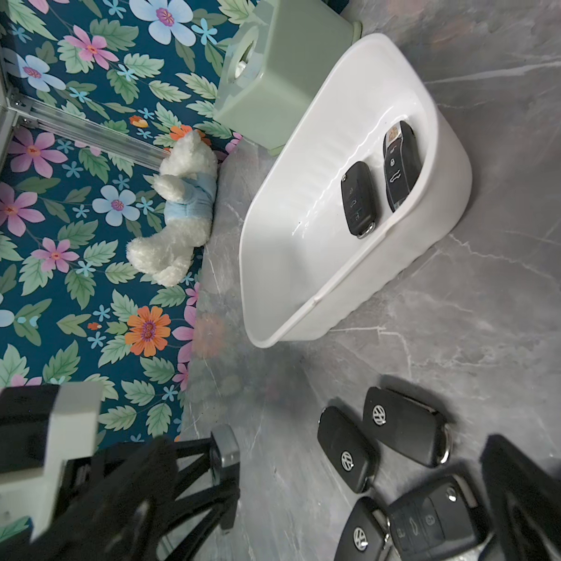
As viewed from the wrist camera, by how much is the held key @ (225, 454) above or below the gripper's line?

116 millimeters down

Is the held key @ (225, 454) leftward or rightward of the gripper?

left

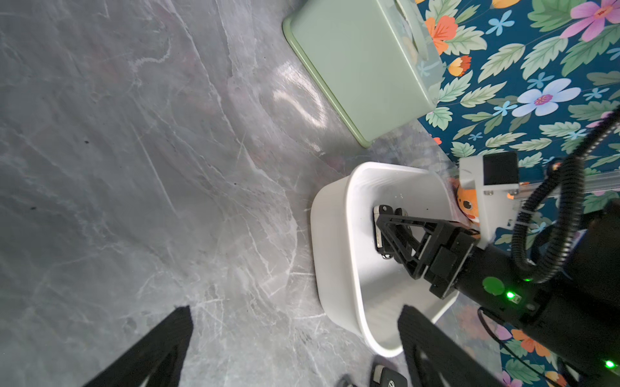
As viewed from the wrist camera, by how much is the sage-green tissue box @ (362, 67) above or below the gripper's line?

98 millimeters up

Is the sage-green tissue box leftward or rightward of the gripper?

right

